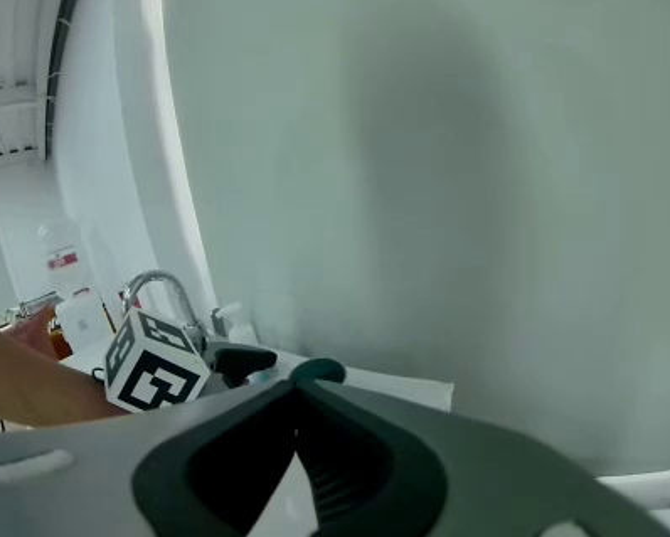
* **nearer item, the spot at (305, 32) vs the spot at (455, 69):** The spot at (455, 69).
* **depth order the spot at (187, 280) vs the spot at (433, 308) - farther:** The spot at (187, 280).
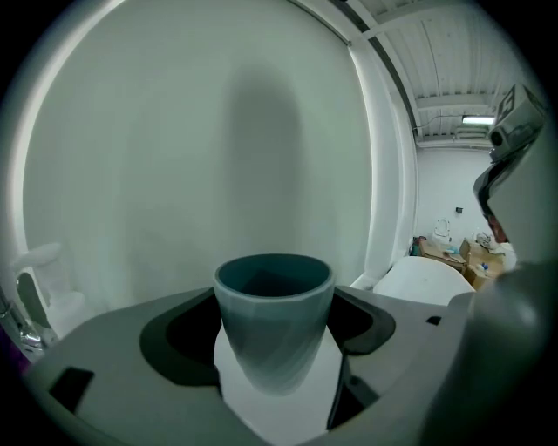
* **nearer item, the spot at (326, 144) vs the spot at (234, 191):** The spot at (234, 191).
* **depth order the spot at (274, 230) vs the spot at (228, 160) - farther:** The spot at (274, 230).
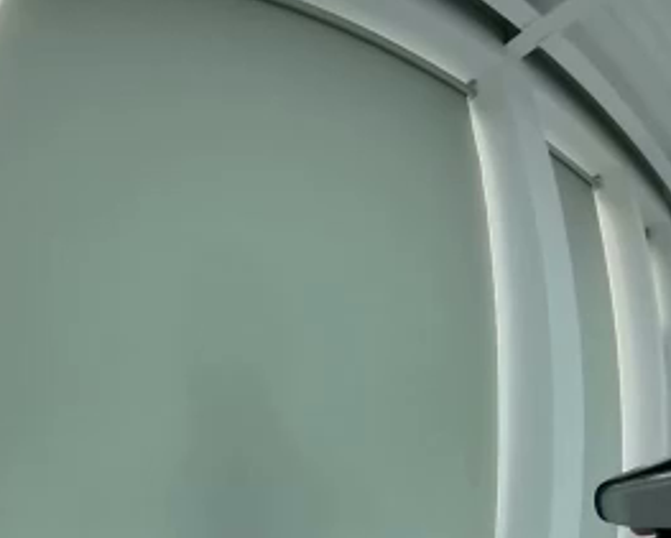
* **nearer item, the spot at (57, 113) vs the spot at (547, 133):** The spot at (57, 113).
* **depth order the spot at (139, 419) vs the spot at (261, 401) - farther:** The spot at (261, 401).
